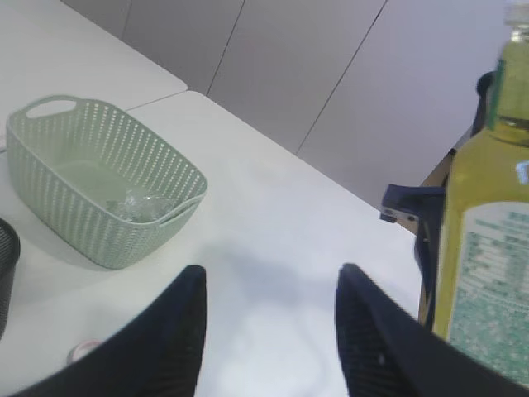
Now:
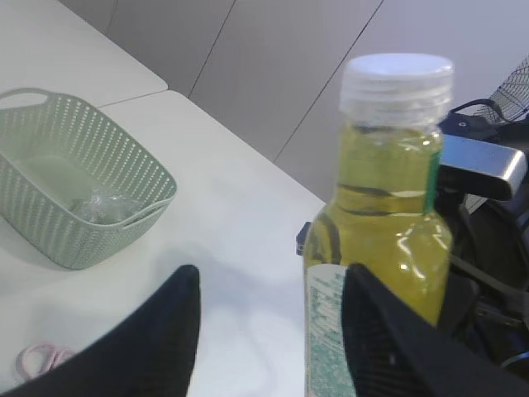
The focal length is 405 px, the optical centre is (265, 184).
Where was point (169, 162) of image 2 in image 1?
[196, 160]
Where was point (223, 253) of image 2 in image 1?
[256, 247]
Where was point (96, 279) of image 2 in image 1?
[136, 277]
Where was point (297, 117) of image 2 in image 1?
[317, 108]
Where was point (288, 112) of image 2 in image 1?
[307, 104]
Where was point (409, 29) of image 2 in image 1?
[427, 10]
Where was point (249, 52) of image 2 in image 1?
[264, 47]
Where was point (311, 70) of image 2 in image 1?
[328, 60]
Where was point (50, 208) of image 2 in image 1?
[89, 210]
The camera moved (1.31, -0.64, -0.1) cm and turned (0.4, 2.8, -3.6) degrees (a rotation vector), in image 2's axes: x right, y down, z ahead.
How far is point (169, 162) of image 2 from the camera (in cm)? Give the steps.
Match in image 1: (196, 160)
Lens distortion: small
Corrected for the turn = (196, 160) rotated by (-0.4, -2.8, 3.6) degrees = (177, 158)
Shift in x = 177 - 169 = 8 px, too small to triangulate
Depth by eye ~ 68.9 cm
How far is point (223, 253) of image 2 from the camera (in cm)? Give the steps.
Match in image 1: (256, 247)
Lens distortion: small
Corrected for the turn = (256, 247) rotated by (-0.4, -2.8, 3.6) degrees = (232, 249)
Shift in x = 232 - 223 = 9 px, too small to triangulate
Depth by eye ~ 59.1 cm
